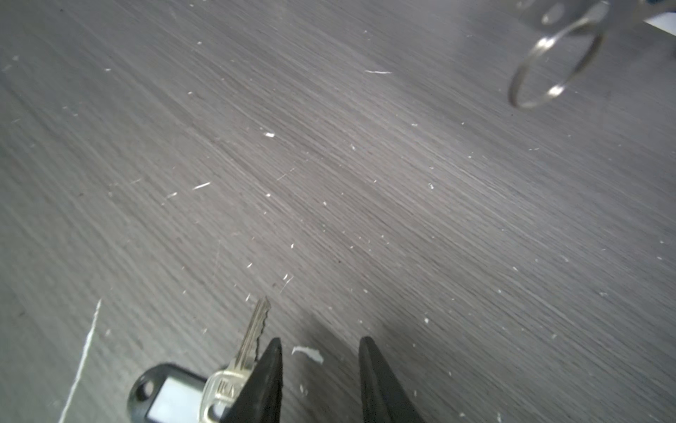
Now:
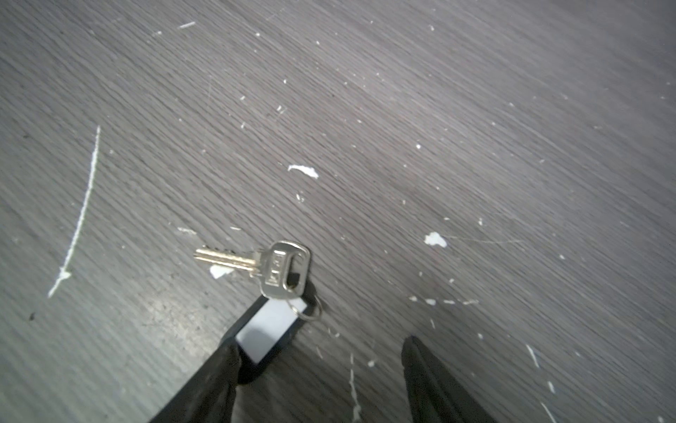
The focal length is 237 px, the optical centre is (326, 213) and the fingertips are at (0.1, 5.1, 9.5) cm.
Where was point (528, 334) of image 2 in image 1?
out of view
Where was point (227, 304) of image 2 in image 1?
out of view
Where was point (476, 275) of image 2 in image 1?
out of view
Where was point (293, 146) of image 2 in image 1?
[298, 323]
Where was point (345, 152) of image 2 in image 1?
[351, 329]
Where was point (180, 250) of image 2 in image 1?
out of view
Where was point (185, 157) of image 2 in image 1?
[184, 338]
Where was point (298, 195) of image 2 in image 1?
[302, 386]
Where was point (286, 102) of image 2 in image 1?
[292, 269]
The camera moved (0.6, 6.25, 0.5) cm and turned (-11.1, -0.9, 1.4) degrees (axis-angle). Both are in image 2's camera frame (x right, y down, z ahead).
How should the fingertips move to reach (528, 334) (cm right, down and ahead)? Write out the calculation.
Match in image 1: out of view, so can't triangulate
Depth ≈ 11.1 cm
Right of the camera ≈ 9.5 cm
Down from the camera ≈ 5.3 cm
Offset = (right, down, depth) − fingertips = (9.5, 5.3, 11.1) − (0.1, 5.1, 9.5) = (9.4, 0.2, 1.6) cm
Between the fingers? no
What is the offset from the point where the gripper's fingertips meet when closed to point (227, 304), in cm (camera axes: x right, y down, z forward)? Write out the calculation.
Match in image 1: out of view, so can't triangulate
Depth ≈ 10.5 cm
Right of the camera ≈ -4.4 cm
Down from the camera ≈ 3.7 cm
Offset = (right, down, depth) − fingertips = (-4.4, 3.7, 10.5) − (0.1, 5.1, 9.5) = (-4.5, -1.4, 1.0) cm
Between the fingers? maybe
